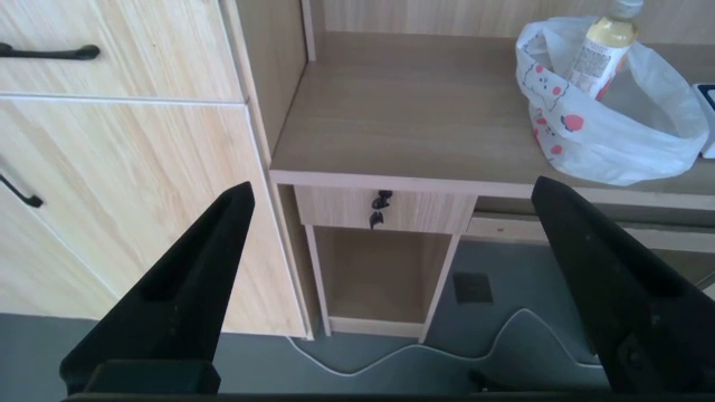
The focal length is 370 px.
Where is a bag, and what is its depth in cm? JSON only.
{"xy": [623, 140], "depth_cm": 48.3}
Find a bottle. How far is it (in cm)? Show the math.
Location: (611, 34)
Opposite edges: (587, 32), (625, 53)
Size in pixels = √((625 − 587)² + (53 − 32)²) = 43 px
Actual size ≈ 6.4 cm
Distance = focal length × actual size / size in pixels = 370 × 6.4 / 43 = 55.1 cm
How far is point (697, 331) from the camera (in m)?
0.072
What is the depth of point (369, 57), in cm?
74.5
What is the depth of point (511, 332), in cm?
107.7
